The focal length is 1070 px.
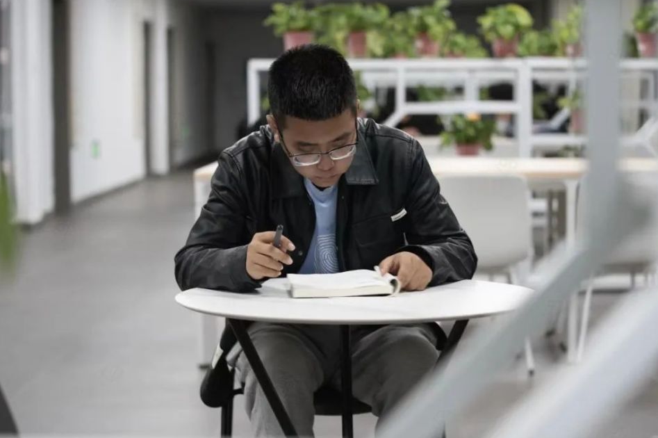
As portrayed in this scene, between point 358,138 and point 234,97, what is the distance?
18287 millimetres

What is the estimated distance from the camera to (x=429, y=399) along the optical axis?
50 centimetres

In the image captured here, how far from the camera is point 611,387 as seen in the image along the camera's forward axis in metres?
0.49

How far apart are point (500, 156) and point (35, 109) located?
476cm

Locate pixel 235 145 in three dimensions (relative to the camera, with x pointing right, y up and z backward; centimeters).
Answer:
(-19, 15, -220)

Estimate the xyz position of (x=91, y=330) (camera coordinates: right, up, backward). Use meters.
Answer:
(-1.04, -0.49, -4.70)

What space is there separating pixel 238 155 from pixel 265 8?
18299 millimetres

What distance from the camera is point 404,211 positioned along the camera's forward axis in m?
2.19

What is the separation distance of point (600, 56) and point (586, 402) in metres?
0.16

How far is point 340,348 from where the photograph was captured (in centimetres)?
213

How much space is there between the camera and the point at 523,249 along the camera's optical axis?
3.75 metres

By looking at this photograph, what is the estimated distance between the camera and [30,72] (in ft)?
29.1

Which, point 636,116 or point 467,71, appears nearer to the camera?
point 636,116

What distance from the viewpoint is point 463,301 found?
190 cm

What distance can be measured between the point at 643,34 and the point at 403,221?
11.2 feet

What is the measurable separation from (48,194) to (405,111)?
503cm

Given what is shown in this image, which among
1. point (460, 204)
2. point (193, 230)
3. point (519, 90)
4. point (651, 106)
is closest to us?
point (651, 106)

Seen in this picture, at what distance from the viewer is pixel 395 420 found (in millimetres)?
522

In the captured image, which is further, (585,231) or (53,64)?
(53,64)

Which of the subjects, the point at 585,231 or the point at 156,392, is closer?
the point at 585,231

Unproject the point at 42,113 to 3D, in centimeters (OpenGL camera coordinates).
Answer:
(-252, 92, -938)

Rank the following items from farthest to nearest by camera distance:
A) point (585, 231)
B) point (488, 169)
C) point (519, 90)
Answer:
point (519, 90), point (488, 169), point (585, 231)

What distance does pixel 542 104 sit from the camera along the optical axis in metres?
9.20
